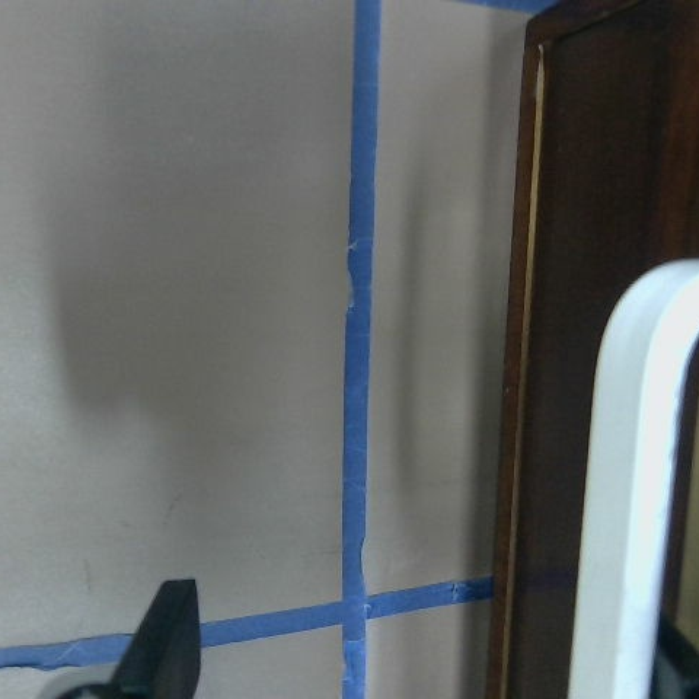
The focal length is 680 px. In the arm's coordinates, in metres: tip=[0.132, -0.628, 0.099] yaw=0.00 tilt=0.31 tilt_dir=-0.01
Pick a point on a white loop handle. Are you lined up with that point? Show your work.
White loop handle: at (634, 482)
Spot straight below the gripper: (290, 473)
Gap right in the image ≈ 0.041 m
Gap up in the image ≈ 0.032 m
Image right, in the arm's axes = (cos(yaw), sin(yaw)) = (cos(0.00), sin(0.00)) = (1.000, 0.000)
Image up, in the arm's axes = (-sin(yaw), cos(yaw)) = (0.000, 1.000)
Move = gap right × image right + gap up × image up = 0.041 × (1.000, 0.000) + 0.032 × (0.000, 1.000) = (0.041, 0.032) m
Target = tip + move = (0.132, -0.628) + (0.041, 0.032) = (0.173, -0.596) m
Length of the move = √(0.041² + 0.032²) = 0.052 m
Lined up (within 0.02 m)? 0.052 ≥ 0.02, so no
